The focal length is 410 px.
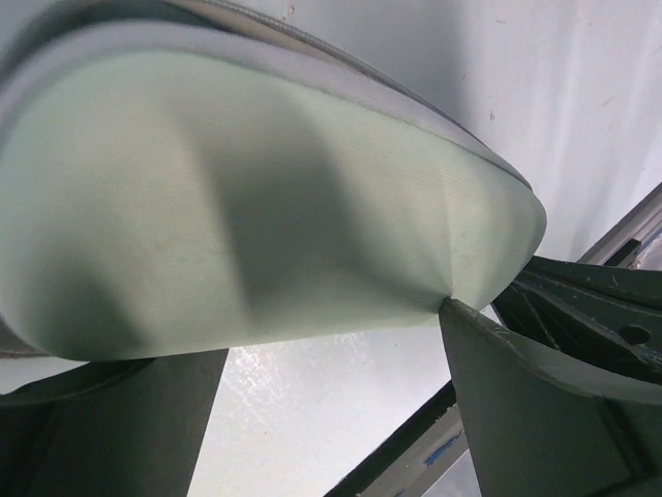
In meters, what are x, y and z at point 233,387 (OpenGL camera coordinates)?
(-0.046, -0.060, -0.179)

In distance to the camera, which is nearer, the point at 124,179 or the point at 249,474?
the point at 124,179

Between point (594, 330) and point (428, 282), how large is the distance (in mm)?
83

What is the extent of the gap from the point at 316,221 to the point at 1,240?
2.37 inches

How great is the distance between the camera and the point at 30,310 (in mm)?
75

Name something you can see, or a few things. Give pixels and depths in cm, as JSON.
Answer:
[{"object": "oblong pale case", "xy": [259, 186], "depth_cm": 8.6}]

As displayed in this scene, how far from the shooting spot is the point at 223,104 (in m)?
0.076

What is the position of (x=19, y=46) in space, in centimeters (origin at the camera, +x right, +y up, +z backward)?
(-6.7, 4.3, -8.5)

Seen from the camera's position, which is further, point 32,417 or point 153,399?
point 153,399

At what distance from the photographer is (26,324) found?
7.6 cm

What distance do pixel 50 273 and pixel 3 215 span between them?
1.2 cm

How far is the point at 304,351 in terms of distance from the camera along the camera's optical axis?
19.6 centimetres

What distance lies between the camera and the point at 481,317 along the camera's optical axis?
12.2cm

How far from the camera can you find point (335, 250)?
0.346ft

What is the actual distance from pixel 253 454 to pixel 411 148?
0.184 m

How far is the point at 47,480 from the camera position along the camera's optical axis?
0.062 meters

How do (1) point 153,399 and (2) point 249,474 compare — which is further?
(2) point 249,474

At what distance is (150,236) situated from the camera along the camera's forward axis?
79 mm
